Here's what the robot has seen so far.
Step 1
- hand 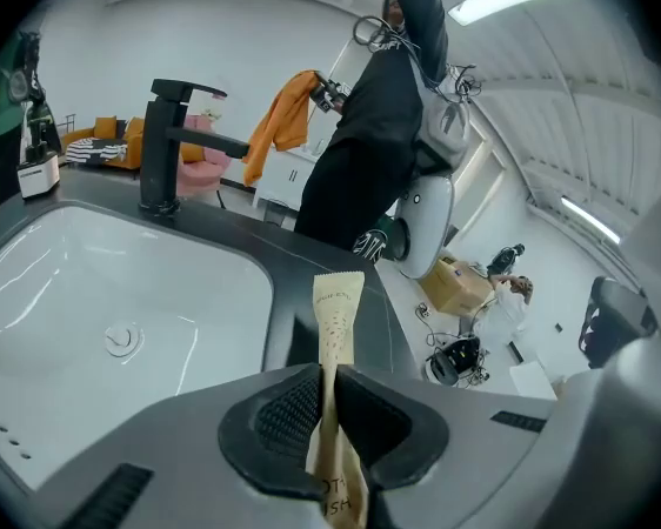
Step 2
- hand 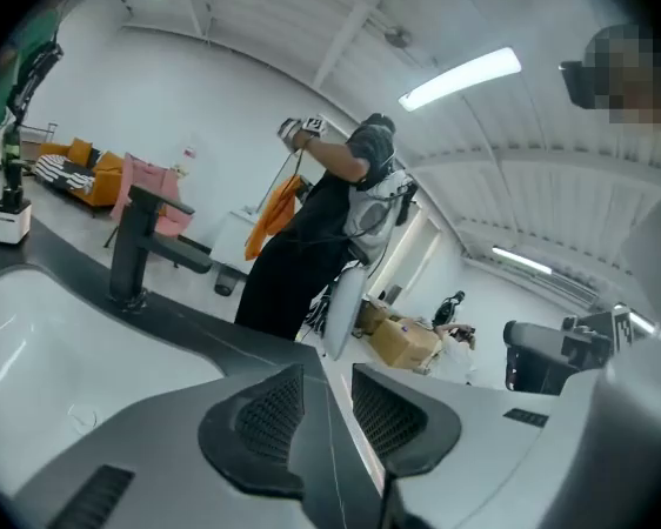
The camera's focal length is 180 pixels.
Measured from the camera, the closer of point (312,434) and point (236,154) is point (312,434).
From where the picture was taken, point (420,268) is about 4.1 m away.
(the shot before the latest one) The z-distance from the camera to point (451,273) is 2.2 m.
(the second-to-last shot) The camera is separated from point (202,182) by 1.4 m.
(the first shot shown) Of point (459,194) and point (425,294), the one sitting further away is point (459,194).
